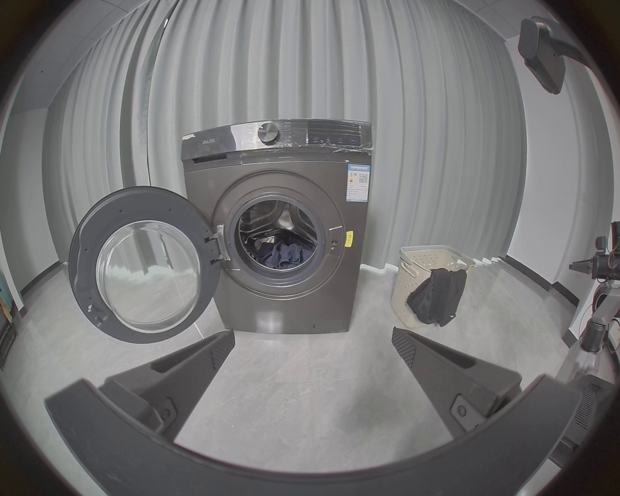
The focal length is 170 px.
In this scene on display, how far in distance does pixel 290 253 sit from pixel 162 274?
0.50m

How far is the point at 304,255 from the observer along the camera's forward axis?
2.591ft

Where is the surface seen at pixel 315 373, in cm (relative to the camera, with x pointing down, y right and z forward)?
(49.1, 2.4, 55.6)

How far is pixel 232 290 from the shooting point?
61.4 cm

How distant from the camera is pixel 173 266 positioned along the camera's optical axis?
0.40 m

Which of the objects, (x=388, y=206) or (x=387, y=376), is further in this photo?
(x=388, y=206)

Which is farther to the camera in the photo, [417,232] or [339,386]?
[417,232]

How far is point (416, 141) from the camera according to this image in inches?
34.37

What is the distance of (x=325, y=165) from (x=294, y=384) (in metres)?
0.75

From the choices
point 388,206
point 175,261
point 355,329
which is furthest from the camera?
point 388,206

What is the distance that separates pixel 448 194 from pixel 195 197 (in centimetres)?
159.5

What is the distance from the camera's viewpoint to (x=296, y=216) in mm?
784

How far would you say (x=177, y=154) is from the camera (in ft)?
2.72

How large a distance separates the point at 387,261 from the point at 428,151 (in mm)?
904

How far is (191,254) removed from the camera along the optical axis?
1.428 feet

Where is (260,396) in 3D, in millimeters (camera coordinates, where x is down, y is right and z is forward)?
(533, -176, 460)

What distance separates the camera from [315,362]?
23.80 inches
